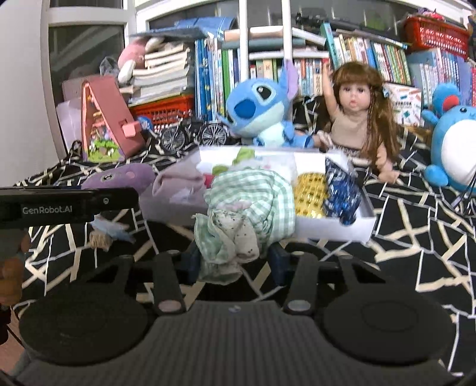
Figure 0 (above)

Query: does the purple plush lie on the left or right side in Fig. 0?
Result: left
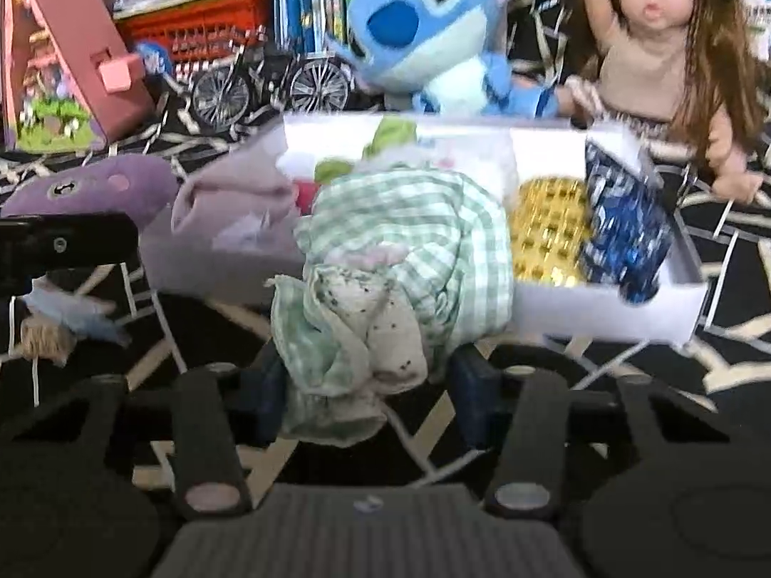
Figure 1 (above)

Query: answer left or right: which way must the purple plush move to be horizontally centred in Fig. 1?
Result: right
